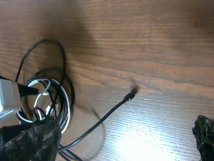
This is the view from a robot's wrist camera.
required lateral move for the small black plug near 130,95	Right.
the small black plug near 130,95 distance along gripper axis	14.8cm.
